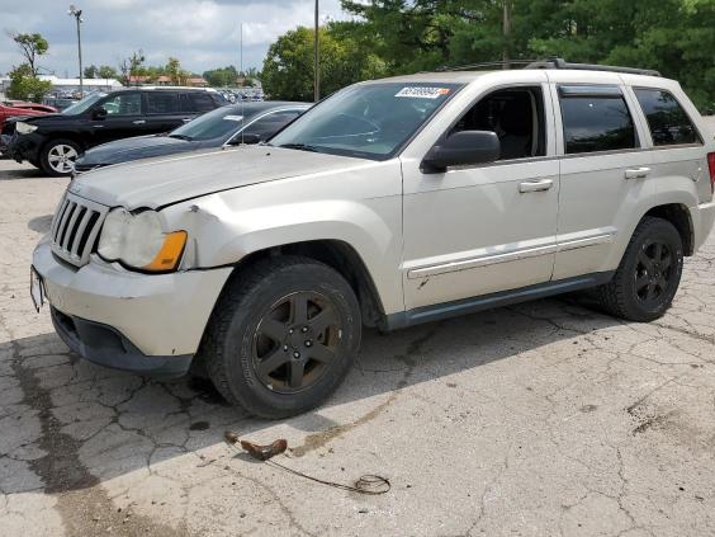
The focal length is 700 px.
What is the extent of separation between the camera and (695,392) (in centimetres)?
383

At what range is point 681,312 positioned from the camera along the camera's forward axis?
523 centimetres

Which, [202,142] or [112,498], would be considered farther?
[202,142]

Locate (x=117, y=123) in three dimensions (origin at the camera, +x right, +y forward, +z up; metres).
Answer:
(-4.22, 12.42, 2.54)

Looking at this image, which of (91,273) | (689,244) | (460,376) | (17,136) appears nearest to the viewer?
(91,273)

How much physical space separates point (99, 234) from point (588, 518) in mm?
2458

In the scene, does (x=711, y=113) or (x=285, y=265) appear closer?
(x=285, y=265)

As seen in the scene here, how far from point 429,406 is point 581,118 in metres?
2.12

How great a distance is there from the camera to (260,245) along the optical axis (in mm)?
3198

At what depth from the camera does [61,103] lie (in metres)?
33.0

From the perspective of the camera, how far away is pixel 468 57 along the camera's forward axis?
23.5m

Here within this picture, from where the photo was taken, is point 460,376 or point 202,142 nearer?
point 460,376

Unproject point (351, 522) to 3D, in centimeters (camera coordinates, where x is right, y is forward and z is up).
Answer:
(-2, 269, -97)

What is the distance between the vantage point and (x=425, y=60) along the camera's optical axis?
86.6 feet

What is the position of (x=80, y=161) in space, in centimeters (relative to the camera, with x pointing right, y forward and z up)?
(-318, 814, 122)

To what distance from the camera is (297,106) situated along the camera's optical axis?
9141 mm

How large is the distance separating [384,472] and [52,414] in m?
1.77

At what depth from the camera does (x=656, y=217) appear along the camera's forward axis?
496 centimetres

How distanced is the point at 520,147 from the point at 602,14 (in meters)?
15.5

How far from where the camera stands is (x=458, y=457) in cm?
316

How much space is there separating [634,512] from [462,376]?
4.77ft

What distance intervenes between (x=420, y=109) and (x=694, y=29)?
1433 centimetres

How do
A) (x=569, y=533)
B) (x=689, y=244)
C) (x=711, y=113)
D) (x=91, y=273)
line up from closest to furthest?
(x=569, y=533)
(x=91, y=273)
(x=689, y=244)
(x=711, y=113)
